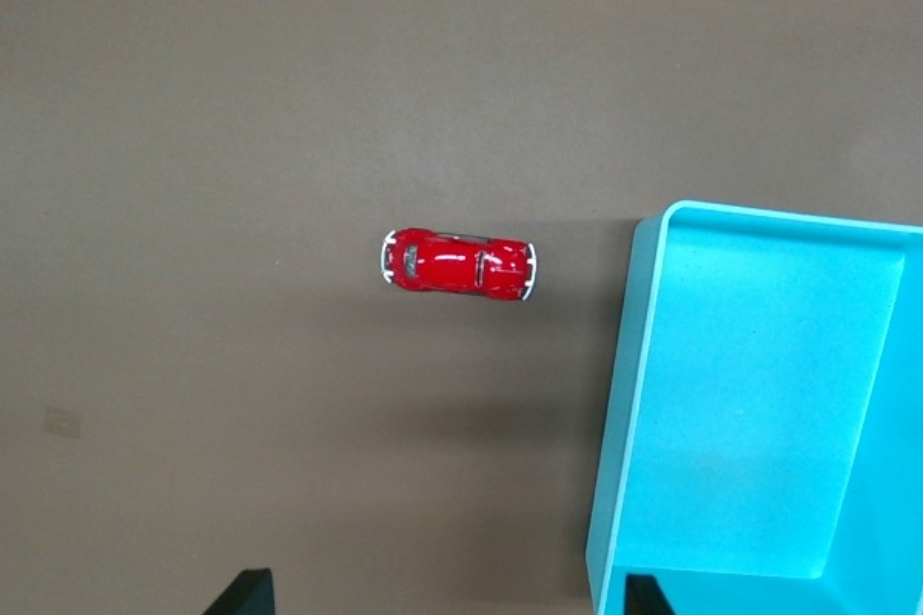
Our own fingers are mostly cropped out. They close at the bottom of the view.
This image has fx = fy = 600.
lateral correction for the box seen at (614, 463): right
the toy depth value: 434 mm
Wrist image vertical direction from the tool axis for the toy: up
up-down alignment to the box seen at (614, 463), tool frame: down: 37 mm
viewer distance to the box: 434 mm
